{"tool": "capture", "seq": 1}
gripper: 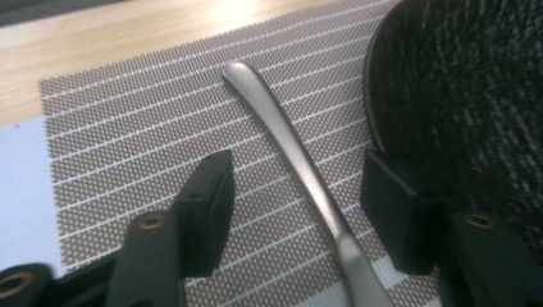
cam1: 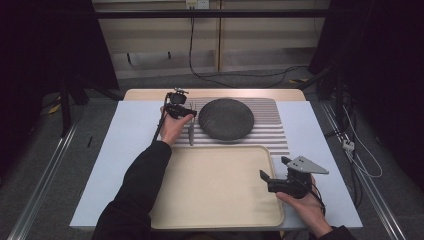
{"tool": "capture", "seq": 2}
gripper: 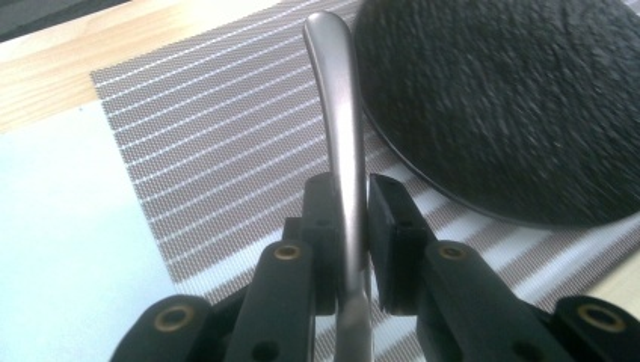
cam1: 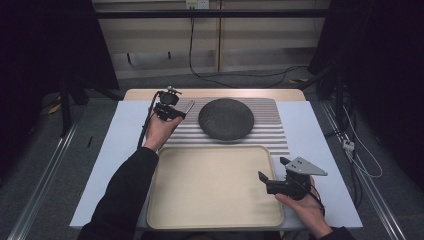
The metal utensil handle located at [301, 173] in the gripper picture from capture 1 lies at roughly 0.131 metres from the camera.
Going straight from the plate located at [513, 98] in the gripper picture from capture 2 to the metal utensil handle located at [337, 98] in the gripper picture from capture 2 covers 0.162 metres.
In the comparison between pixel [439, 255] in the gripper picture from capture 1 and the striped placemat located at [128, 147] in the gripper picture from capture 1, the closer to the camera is pixel [439, 255] in the gripper picture from capture 1.
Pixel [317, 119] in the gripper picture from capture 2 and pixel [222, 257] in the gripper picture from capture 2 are 0.098 metres apart.
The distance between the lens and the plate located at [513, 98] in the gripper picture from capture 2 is 0.207 metres.
